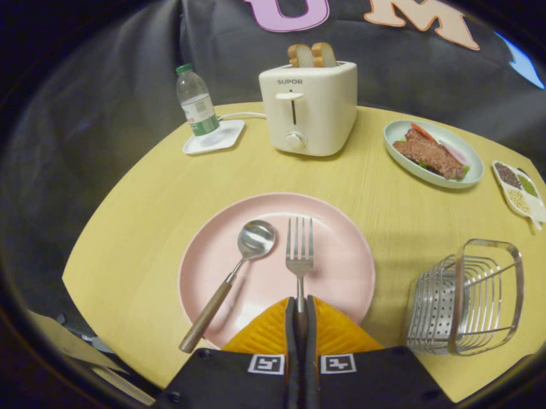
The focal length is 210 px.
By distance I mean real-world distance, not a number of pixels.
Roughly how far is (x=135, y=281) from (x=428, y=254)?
42.2 centimetres

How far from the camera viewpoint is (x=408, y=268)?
187 mm

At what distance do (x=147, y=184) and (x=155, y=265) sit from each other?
9.33 inches

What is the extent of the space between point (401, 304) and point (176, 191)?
0.404 m

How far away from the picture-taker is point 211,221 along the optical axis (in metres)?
0.250

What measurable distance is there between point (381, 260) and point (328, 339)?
15.9 cm

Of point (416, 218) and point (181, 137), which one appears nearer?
point (416, 218)

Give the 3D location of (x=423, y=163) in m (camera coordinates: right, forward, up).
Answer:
(0.228, 0.251, 0.080)

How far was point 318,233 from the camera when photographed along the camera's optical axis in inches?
9.30

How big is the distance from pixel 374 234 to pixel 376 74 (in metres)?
0.560

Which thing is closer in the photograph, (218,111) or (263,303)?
(263,303)

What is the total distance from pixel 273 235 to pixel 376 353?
0.191 metres

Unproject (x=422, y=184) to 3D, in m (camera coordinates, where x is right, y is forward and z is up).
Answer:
(0.233, 0.262, 0.043)

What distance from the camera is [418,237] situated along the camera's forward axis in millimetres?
209

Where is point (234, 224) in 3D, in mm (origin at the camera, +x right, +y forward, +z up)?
(-51, 262, -29)

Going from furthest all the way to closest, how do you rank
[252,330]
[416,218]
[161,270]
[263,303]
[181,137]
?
[181,137], [161,270], [416,218], [263,303], [252,330]

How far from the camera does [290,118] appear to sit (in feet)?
0.945

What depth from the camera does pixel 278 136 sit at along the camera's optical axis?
13.10 inches

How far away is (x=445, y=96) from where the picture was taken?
0.356 meters

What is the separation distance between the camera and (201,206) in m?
0.319

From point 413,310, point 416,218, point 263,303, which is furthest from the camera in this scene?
point 416,218

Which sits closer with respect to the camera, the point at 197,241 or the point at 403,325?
the point at 403,325

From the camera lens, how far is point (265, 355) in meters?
0.062
